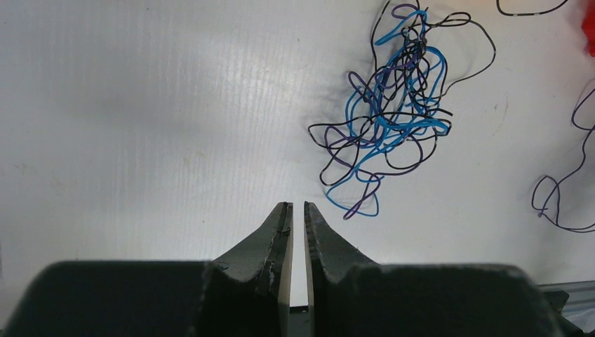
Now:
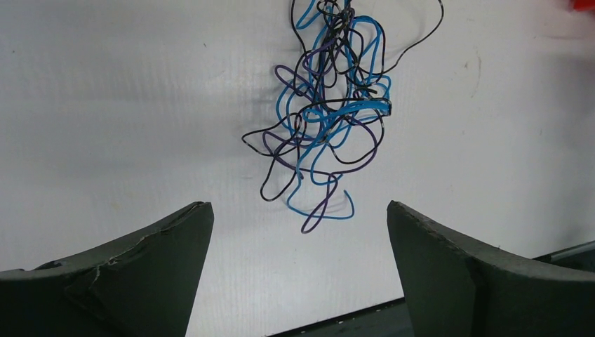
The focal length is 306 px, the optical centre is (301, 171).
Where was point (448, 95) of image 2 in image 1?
[475, 129]
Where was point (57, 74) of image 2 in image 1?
[175, 35]
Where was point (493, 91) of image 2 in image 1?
[511, 134]
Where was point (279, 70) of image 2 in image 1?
[352, 76]
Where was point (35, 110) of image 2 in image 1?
[147, 62]
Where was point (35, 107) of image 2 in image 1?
[148, 60]
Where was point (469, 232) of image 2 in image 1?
[462, 253]
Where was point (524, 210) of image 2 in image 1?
[510, 243]
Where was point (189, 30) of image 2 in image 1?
[290, 24]
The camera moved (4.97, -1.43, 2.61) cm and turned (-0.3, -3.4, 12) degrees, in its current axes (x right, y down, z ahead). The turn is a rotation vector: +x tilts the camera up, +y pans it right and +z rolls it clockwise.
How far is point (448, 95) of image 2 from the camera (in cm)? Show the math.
In image 1: (475, 129)
Lens distortion: small
Corrected for the turn = (475, 129) rotated by (0.3, 3.4, -12) degrees = (487, 87)
Disparity in x = 487 - 448 = 39 px
Pixels from centre = 487 - 301 = 186 px
Depth = (focal length * move right - pixels from centre * move ahead) / disparity = (306 * 4.97 - 186 * 2.61) / 39 = (1520.82 - 485.46) / 39 = 1035.36 / 39 = 26.5 cm
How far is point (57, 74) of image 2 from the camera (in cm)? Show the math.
In image 1: (175, 35)
Lens distortion: small
Corrected for the turn = (175, 35) rotated by (0.3, 3.4, -12) degrees = (171, 63)
Disparity in x = 171 - 57 = 114 px
Pixels from centre = 171 - 301 = -130 px
Depth = (focal length * move right - pixels from centre * move ahead) / disparity = (306 * 4.97 - (-130) * 2.61) / 114 = (1520.82 - (-339.3)) / 114 = 1860.12 / 114 = 16.3 cm
